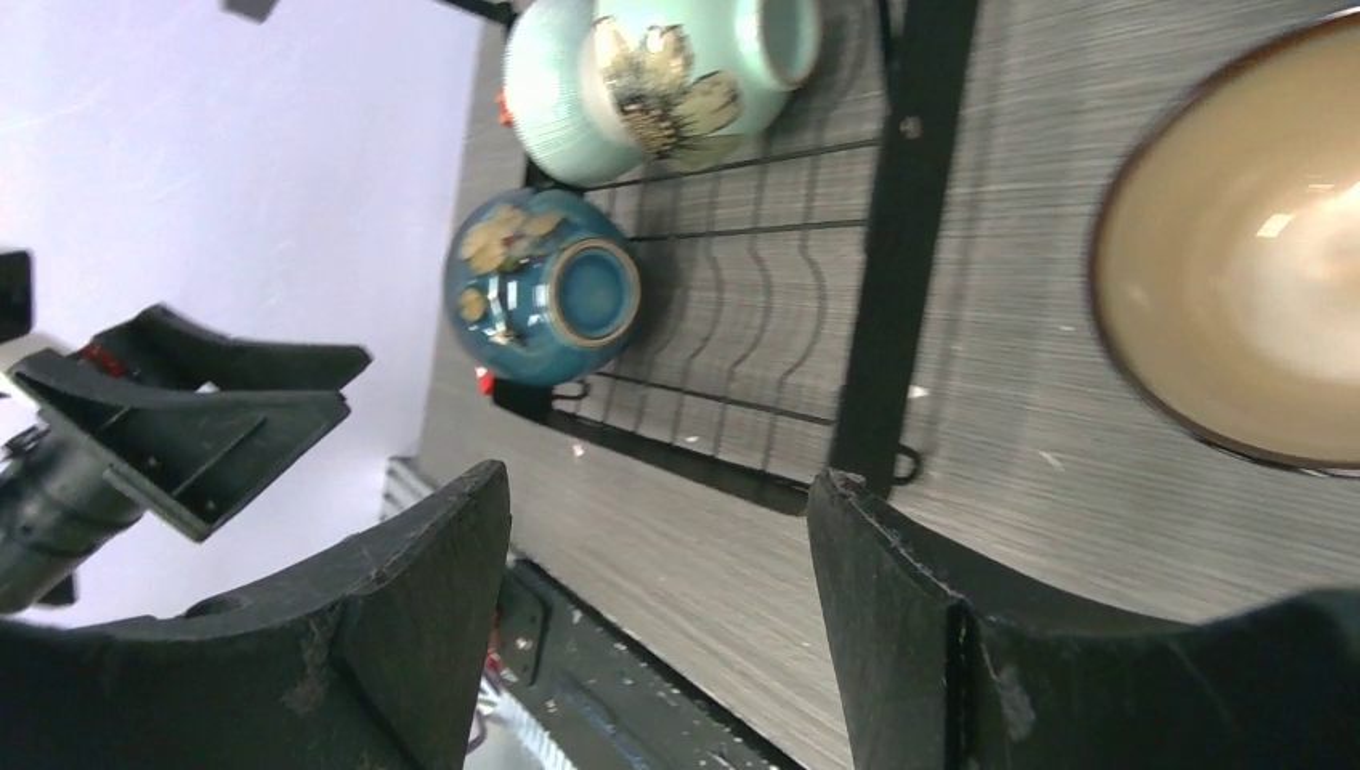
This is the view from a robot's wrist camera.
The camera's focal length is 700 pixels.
Between the blue bowl at column 541, row 271 and the dish rack at column 762, row 255, the distance is 5 inches.
The blue bowl at column 541, row 271 is approximately 4 inches in width.
Between the dish rack and the brown bowl at column 1226, row 239, the nearer to the camera turns out to be the brown bowl.
